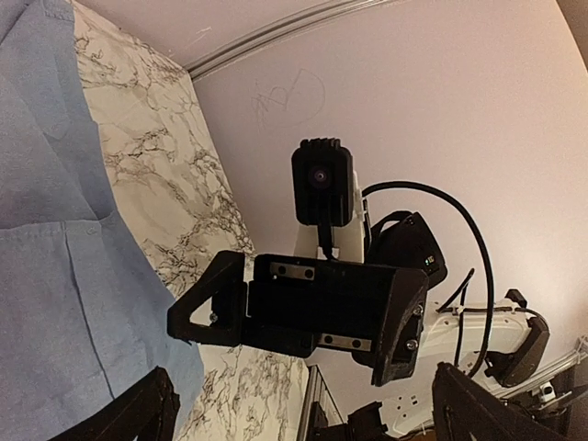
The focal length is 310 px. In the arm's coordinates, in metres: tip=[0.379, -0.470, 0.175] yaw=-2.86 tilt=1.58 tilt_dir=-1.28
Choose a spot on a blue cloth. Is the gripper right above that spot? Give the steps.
Blue cloth: pixel (84, 302)
Spot straight below the gripper: (59, 414)
Offset right in the picture ≈ -0.030 m, after correcting for the viewing angle (in raw pixels, the point is right of the landing spot)
Offset up in the picture ≈ 0.072 m
Picture right, in the arm's axes = (cos(yaw), sin(yaw)) = (cos(-2.86), sin(-2.86)) = (-0.961, -0.278)
Picture up, in the arm's axes = (-sin(yaw), cos(yaw)) = (0.278, -0.961)
Move = offset right · picture right + offset up · picture up = -0.030 · (-0.961, -0.278) + 0.072 · (0.278, -0.961) = (0.049, -0.061) m
Target = tip + move = (0.379, -0.470) + (0.049, -0.061) = (0.428, -0.531) m
Distance to move = √(0.049² + (-0.061)²) = 0.078 m
Lined up (within 0.02 m)? 0.078 ≥ 0.02, so no
